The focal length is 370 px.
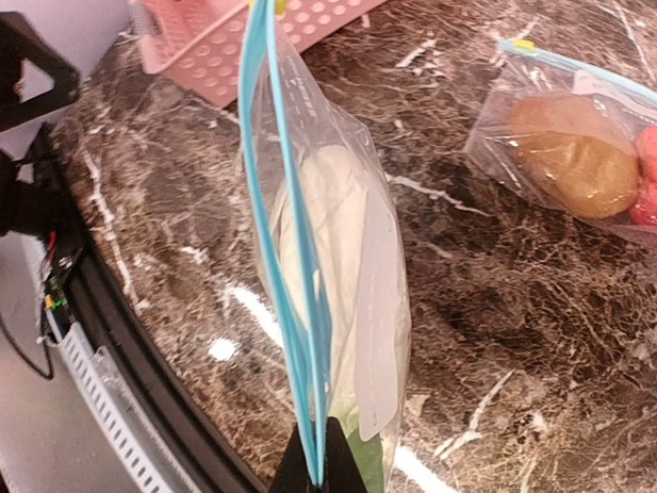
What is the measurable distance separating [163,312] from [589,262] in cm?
31.9

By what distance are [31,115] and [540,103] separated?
26.3cm

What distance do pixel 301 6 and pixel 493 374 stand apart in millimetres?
285

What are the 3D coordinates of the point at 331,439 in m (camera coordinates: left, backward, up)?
(-0.001, -0.079, -0.046)

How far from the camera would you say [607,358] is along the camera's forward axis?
17.2 cm

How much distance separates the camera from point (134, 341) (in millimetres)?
289

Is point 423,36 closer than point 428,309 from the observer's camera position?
No

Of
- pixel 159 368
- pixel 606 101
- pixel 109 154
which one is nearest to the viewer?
pixel 606 101

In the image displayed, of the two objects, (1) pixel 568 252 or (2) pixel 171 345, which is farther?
(2) pixel 171 345

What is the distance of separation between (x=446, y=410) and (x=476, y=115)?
194 millimetres

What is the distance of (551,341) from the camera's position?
0.187m

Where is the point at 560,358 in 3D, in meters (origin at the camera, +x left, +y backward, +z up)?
(-0.140, -0.183, -0.067)

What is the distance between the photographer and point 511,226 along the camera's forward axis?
20.8 cm

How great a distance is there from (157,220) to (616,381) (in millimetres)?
375

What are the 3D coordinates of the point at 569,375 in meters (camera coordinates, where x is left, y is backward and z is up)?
(-0.146, -0.179, -0.077)

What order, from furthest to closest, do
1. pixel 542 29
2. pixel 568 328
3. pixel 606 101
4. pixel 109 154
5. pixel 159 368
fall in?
1. pixel 109 154
2. pixel 159 368
3. pixel 542 29
4. pixel 568 328
5. pixel 606 101

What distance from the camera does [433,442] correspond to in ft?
0.650

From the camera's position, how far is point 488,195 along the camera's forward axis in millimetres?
216

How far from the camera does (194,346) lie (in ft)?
0.874

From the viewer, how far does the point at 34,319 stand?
35.5cm

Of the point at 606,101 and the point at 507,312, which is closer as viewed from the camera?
the point at 606,101

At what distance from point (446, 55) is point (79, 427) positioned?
49.8cm

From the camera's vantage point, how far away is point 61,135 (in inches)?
16.15
